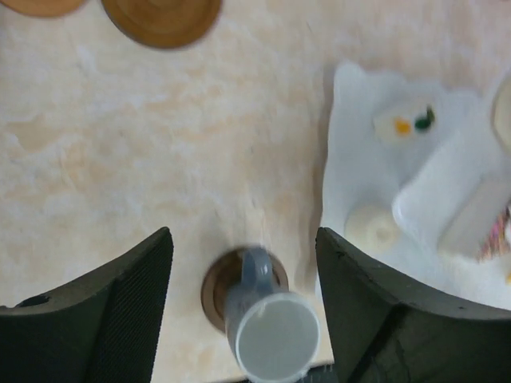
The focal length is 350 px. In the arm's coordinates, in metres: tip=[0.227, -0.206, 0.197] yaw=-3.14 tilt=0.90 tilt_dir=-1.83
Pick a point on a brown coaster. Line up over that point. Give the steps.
Brown coaster: at (164, 24)
Where the gripper would land: (182, 210)
Gap right in the image ≈ -0.019 m
Gap up in the image ≈ 0.167 m
Image right, in the arm's axes = (cos(yaw), sin(yaw)) = (cos(-3.14), sin(-3.14)) = (-1.000, -0.002)
Image up, in the arm's axes = (-sin(yaw), cos(yaw)) = (0.002, -1.000)
Move = gap right * image right + gap up * image up = -0.019 * (-1.000, -0.002) + 0.167 * (0.002, -1.000) = (0.019, -0.167) m
Goal = tip + move = (0.227, -0.206) + (0.019, -0.167) = (0.246, -0.373) m
Length of the move = sqrt(0.019^2 + (-0.167)^2) = 0.168 m
Already lined up (within 0.02 m)? 0.168 >= 0.02, so no
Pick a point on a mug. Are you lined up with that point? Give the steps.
Mug: at (272, 325)
Where the gripper would land: (182, 210)
Gap right in the image ≈ 0.057 m
Gap up in the image ≈ -0.084 m
Image right, in the arm's axes = (cos(yaw), sin(yaw)) = (cos(-3.14), sin(-3.14)) = (-1.000, -0.002)
Image up, in the arm's axes = (-sin(yaw), cos(yaw)) = (0.002, -1.000)
Move = gap right * image right + gap up * image up = 0.057 * (-1.000, -0.002) + (-0.084) * (0.002, -1.000) = (-0.057, 0.084) m
Goal = tip + move = (0.227, -0.206) + (-0.057, 0.084) = (0.170, -0.122) m
Length of the move = sqrt((-0.057)^2 + 0.084^2) = 0.102 m
Lined up (within 0.02 m)? 0.102 >= 0.02, so no
